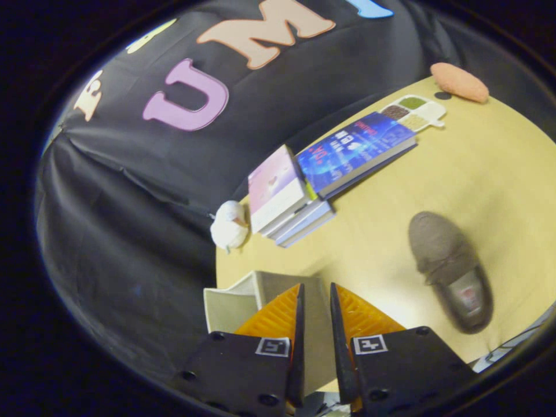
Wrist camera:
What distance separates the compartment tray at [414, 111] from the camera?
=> 33.8 centimetres
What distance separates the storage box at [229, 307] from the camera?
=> 36.1 centimetres
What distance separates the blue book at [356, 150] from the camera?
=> 36.9 centimetres
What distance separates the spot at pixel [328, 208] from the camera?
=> 38.3 centimetres
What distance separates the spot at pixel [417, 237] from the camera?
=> 21.3 centimetres
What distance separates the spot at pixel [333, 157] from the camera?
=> 39.9 centimetres
